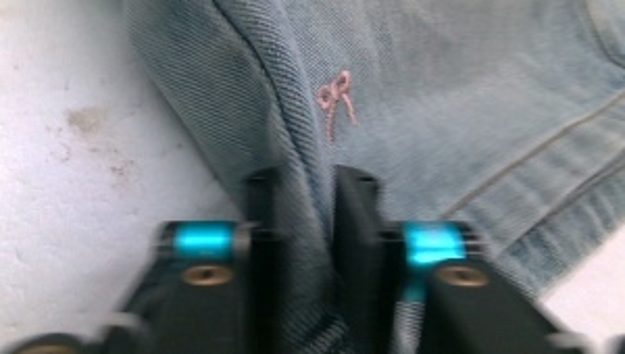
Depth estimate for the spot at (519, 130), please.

0.162 m

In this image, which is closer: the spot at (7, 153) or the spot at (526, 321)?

The spot at (526, 321)

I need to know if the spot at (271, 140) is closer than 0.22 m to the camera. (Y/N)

Y

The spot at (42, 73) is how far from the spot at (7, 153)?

0.027 m

